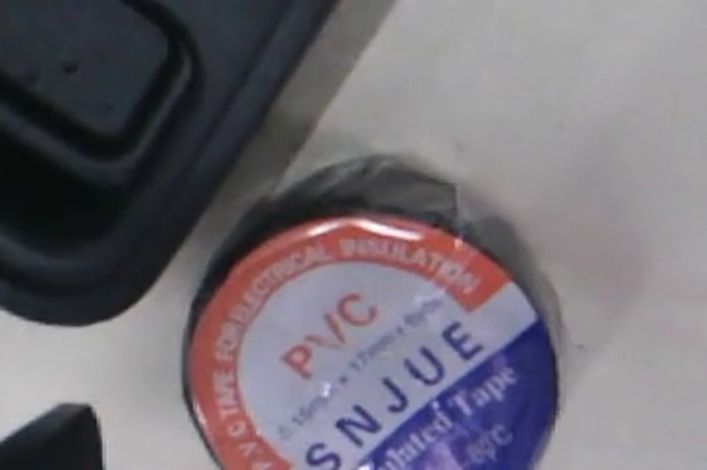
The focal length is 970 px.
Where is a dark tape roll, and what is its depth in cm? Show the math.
Position in the image: (375, 376)
Endpoints: (207, 270), (547, 439)
Size in pixels = sqrt((547 - 207)**2 + (439 - 270)**2) = 380 px
True size ~ 5.2 cm
Depth = focal length * true size / size in pixels = 970 * 5.2 / 380 = 13.3 cm
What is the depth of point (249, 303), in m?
0.132
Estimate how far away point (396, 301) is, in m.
0.130
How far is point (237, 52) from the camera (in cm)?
11.3
